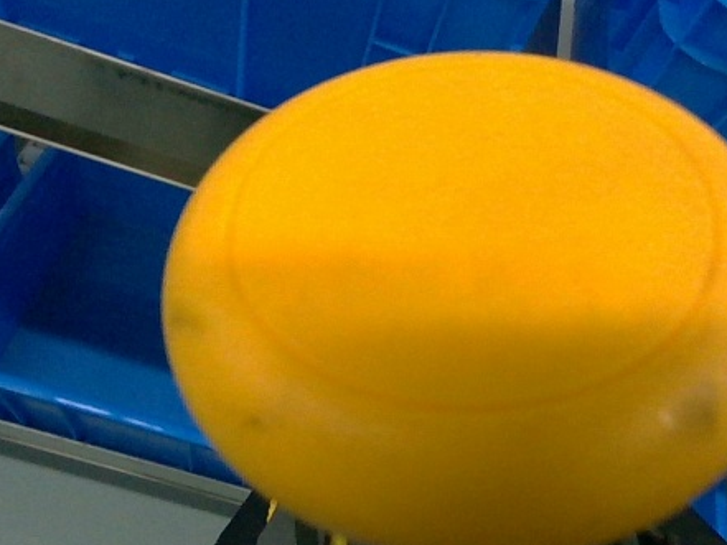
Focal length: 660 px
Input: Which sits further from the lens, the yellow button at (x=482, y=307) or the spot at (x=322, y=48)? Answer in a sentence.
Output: That would be the spot at (x=322, y=48).
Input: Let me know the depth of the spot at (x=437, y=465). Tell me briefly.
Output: Looks like 2.4 in.
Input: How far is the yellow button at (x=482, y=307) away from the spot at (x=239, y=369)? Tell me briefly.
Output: Best guess: 1.0 in.
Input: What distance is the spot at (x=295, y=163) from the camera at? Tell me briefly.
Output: Looks like 3.0 in.
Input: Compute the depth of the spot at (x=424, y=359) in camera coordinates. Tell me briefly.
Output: Roughly 2.5 in from the viewpoint.
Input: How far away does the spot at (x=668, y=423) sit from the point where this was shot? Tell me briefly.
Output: Somewhere near 2.3 in.
